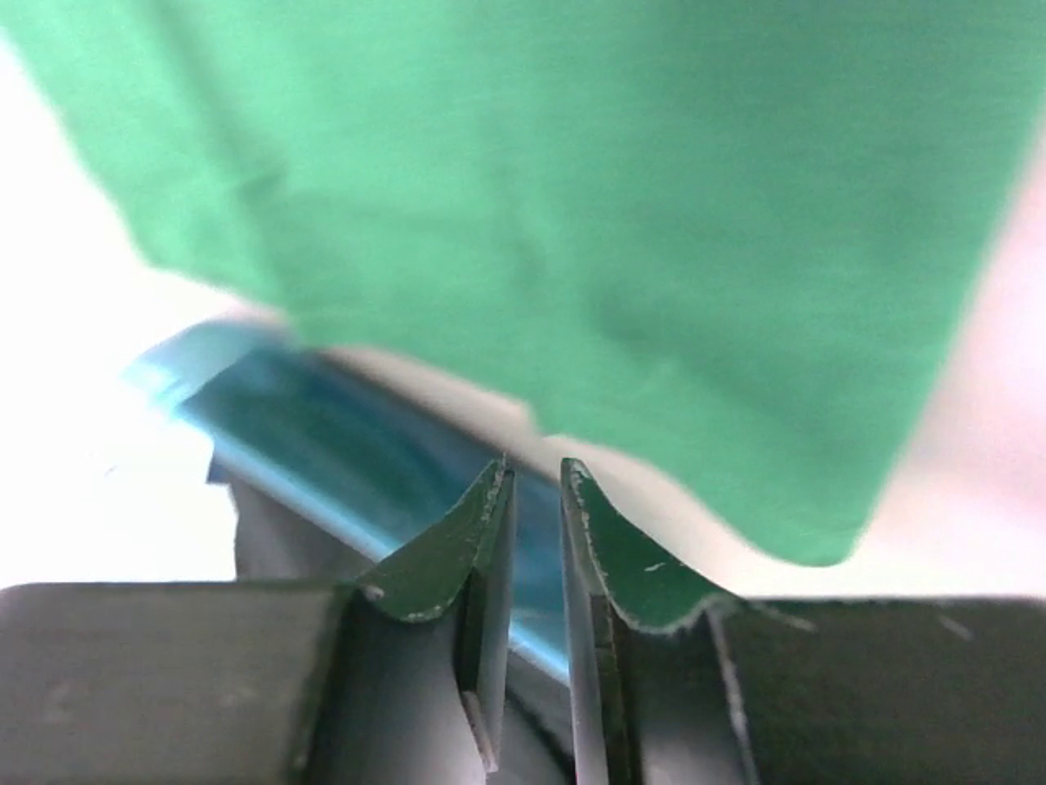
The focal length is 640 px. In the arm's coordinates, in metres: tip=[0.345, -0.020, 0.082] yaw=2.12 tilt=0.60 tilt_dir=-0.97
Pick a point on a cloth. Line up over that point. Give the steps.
Cloth: at (695, 228)
Where the gripper would land: (654, 327)
Gap right in the image ≈ 0.005 m
Gap up in the image ≈ 0.035 m
Image right, in the arm's axes = (cos(yaw), sin(yaw)) = (cos(2.12), sin(2.12)) = (-0.522, 0.853)
Image up, in the arm's axes = (-sin(yaw), cos(yaw)) = (-0.853, -0.522)
Move = gap right · image right + gap up · image up = 0.005 · (-0.522, 0.853) + 0.035 · (-0.853, -0.522) = (-0.032, -0.014) m
New position = tip + move = (0.345, -0.020) + (-0.032, -0.014) = (0.313, -0.034) m
Length of the move = √((-0.032)² + (-0.014)²) = 0.035 m
Lined up before moving (within 0.02 m)? 0.035 ≥ 0.02, so no
